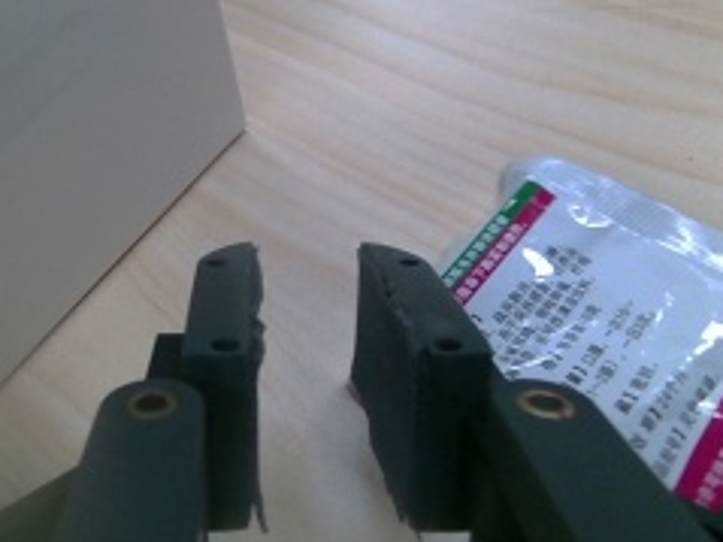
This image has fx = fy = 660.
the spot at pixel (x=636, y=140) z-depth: 6.6 in
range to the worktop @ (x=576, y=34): 7.5 in
